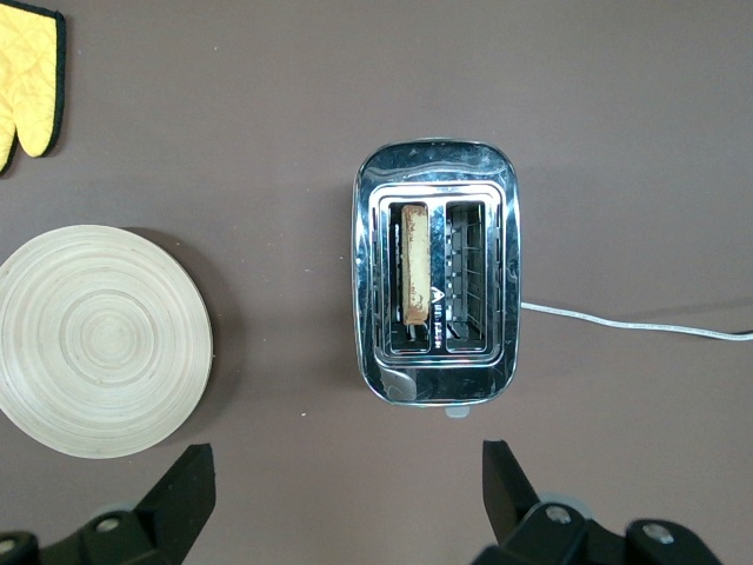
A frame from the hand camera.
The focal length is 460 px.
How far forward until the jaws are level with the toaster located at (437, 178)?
Approximately 25.8 centimetres
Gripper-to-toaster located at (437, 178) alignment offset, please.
Right by 6.5 centimetres and up by 12.5 centimetres
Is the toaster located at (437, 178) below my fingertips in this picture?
No
